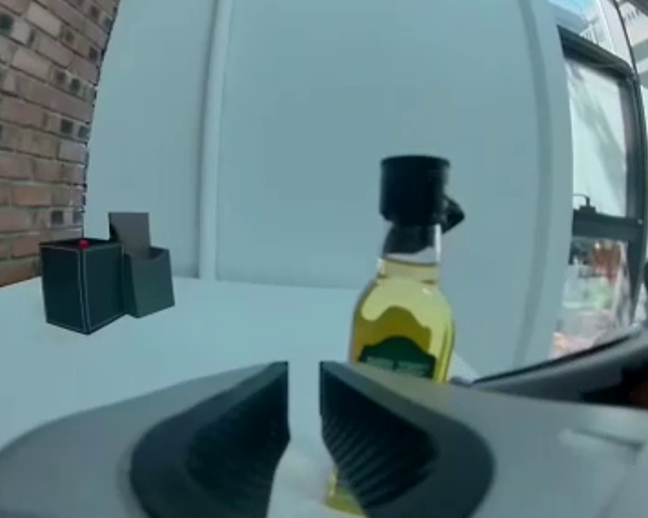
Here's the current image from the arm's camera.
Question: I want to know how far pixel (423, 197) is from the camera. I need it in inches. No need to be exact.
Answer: 4

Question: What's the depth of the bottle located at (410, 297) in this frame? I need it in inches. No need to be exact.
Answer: 5

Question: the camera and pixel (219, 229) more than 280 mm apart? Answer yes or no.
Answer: Yes

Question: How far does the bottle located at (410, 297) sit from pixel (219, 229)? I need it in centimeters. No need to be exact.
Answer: 58

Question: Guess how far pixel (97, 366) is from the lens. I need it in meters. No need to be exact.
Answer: 0.23

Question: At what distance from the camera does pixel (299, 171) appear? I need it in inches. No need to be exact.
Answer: 24

